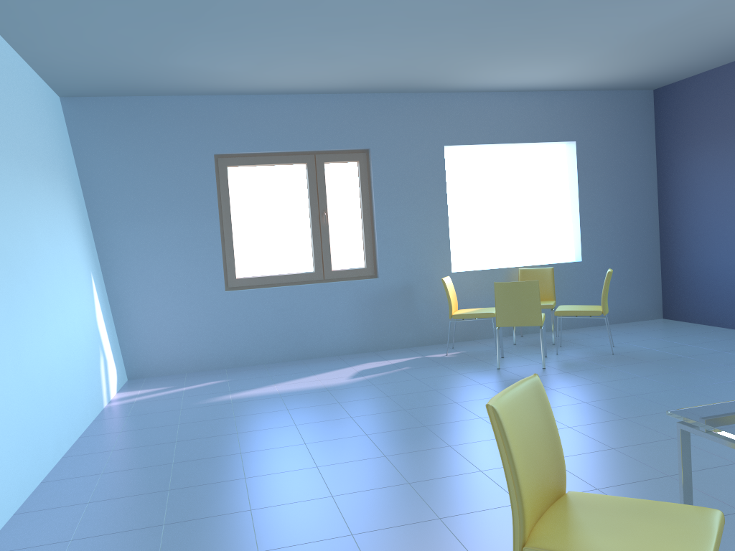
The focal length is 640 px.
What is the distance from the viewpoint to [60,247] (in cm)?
421

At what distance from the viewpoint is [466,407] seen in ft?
13.2

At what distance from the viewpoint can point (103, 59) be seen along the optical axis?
4.50 m

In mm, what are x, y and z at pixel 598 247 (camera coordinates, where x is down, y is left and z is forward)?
(-295, -2468, 6806)

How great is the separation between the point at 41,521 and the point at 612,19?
450 centimetres

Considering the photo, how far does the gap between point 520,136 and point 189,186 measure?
333cm

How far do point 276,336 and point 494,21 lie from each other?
3325mm

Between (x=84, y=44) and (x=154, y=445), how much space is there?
261 centimetres

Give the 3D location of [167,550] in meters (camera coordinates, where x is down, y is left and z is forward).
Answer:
(1.03, 0.75, 2.39)

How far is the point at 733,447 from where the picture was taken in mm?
1559

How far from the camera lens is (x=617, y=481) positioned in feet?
8.96

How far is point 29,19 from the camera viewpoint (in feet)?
12.0

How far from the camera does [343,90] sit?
5.91 metres

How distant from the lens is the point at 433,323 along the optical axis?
6.38 metres

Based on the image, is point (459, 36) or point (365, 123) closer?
point (459, 36)

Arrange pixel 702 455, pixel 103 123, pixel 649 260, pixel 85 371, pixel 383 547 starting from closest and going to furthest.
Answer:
pixel 383 547 < pixel 702 455 < pixel 85 371 < pixel 103 123 < pixel 649 260

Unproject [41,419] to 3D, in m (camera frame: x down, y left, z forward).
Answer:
(0.75, 1.69, 3.31)

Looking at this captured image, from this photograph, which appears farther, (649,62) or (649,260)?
(649,260)

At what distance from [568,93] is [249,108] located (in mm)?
3299

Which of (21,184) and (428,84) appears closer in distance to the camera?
(21,184)

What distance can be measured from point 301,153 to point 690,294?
13.9 ft

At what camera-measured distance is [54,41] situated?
13.3 feet

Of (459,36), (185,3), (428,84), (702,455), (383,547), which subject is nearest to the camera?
(383,547)
